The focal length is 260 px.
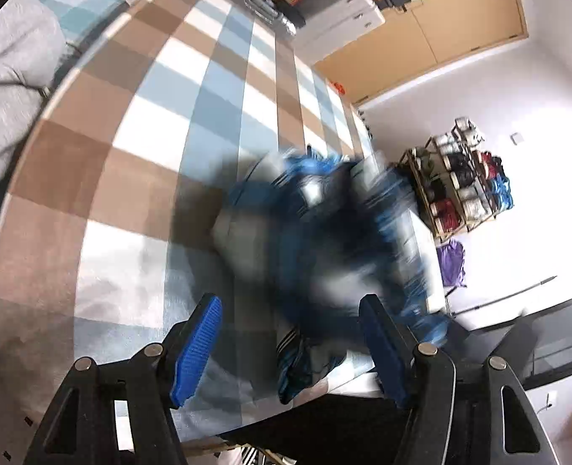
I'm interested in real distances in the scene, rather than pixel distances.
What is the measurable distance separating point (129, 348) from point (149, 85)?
1.016 feet

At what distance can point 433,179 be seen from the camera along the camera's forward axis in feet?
4.797

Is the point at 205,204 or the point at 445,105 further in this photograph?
the point at 445,105

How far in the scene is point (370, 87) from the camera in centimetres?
192.2

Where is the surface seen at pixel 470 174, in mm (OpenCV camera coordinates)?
(1142, -365, 1296)

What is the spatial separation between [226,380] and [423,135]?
2094 millimetres

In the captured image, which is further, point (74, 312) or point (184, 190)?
point (184, 190)

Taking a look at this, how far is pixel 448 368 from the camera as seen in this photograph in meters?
0.059

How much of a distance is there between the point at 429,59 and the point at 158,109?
2.247m

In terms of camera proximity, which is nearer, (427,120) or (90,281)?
(90,281)

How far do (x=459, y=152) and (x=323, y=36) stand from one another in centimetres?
109.7

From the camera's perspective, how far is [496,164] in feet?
4.246

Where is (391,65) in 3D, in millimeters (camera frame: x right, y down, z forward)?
(854, -1357, 1679)

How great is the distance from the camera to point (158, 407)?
0.166ft

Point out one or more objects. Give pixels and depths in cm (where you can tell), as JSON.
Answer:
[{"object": "table", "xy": [155, 123]}, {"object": "shoe rack", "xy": [458, 182], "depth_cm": 130.8}, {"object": "shirt", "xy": [332, 232]}]

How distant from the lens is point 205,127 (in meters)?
0.317

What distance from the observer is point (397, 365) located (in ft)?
0.230

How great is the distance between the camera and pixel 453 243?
57.19 inches
